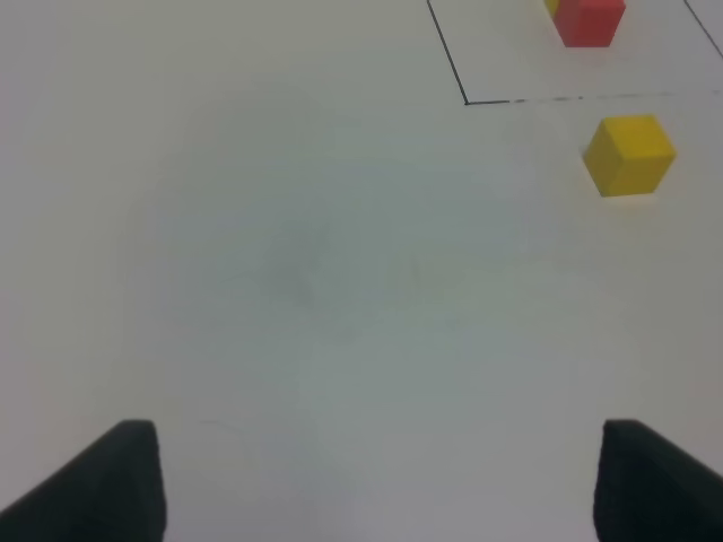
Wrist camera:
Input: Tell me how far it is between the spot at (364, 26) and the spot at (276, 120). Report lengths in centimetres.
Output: 14.3
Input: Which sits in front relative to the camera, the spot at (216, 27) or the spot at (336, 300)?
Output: spot at (336, 300)
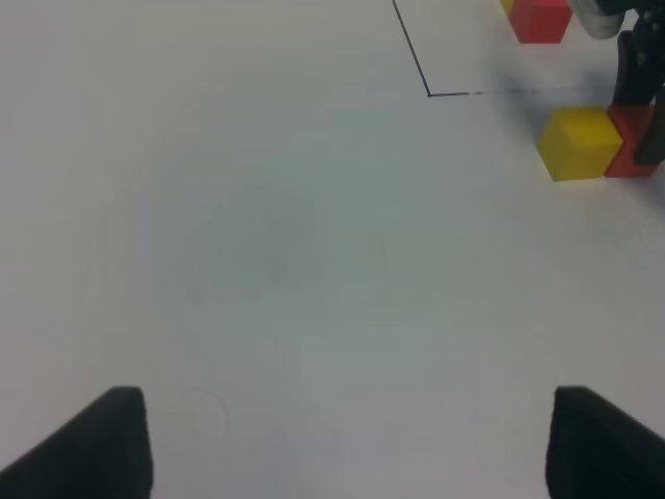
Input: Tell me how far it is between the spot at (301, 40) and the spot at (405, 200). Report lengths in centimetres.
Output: 20.6
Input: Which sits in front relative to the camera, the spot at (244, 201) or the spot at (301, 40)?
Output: spot at (244, 201)
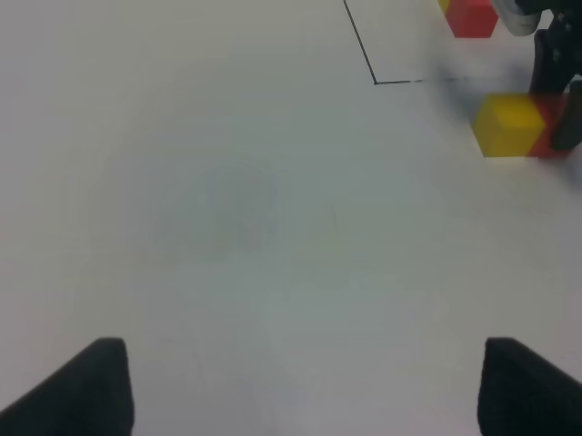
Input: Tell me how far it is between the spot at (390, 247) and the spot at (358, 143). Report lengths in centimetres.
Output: 11.3
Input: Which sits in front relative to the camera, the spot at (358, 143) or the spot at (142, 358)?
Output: spot at (142, 358)
